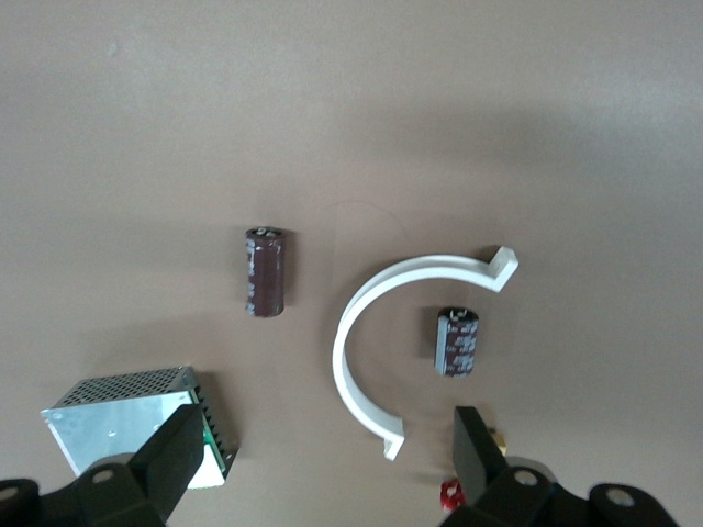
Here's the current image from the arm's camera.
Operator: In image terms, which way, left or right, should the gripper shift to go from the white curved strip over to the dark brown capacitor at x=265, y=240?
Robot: left
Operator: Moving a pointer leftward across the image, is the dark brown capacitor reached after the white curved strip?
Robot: yes
